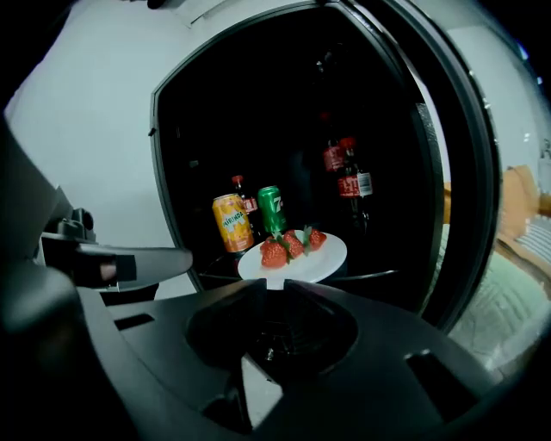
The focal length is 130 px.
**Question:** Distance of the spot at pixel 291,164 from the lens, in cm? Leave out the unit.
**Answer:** 38.6

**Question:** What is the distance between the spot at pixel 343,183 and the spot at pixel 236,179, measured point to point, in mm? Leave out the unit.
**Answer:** 231

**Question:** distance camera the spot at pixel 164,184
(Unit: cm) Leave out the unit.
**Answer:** 17.0

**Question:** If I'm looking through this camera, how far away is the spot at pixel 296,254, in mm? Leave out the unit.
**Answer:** 158

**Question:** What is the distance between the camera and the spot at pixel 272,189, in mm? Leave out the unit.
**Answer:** 308

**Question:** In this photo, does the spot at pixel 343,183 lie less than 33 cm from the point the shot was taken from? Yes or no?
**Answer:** Yes.

